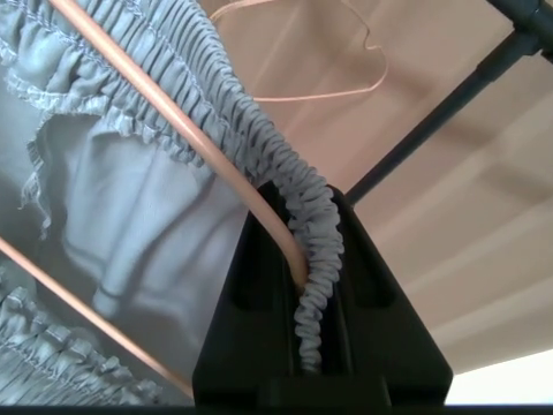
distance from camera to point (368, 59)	529 mm
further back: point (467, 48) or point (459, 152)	point (459, 152)
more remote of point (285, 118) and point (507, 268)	point (507, 268)
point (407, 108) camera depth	587 mm
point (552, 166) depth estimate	644 mm
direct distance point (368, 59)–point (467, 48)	131 mm
